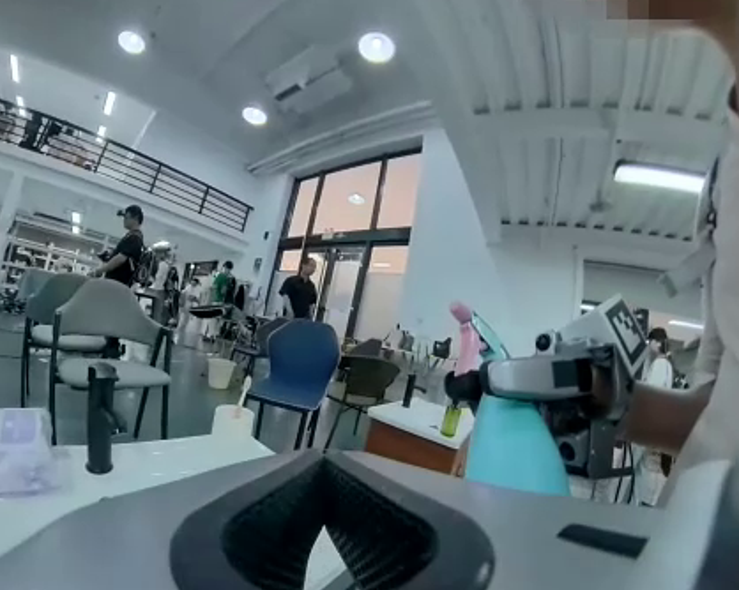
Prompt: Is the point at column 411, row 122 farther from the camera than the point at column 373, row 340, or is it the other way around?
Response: point at column 411, row 122

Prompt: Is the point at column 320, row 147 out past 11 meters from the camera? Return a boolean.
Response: False

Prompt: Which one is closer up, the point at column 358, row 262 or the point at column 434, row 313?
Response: point at column 434, row 313

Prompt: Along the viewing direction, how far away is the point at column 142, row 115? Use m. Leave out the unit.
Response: 4.19

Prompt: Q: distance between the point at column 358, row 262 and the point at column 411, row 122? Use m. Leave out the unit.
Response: 2.72

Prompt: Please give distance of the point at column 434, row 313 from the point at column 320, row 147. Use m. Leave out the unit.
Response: 4.27

